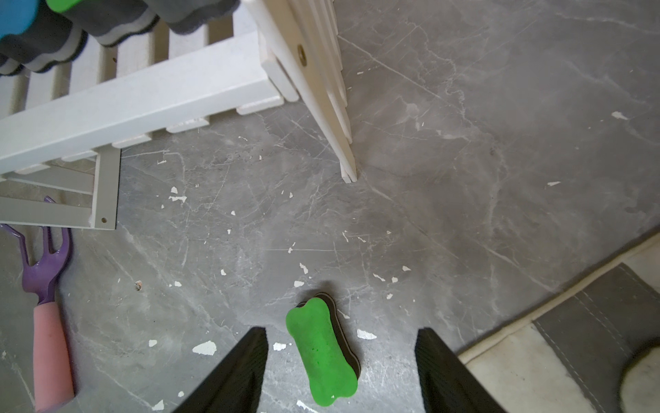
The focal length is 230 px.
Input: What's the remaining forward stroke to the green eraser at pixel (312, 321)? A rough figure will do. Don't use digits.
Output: sixty-six millimetres
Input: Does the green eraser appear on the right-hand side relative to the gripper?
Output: no
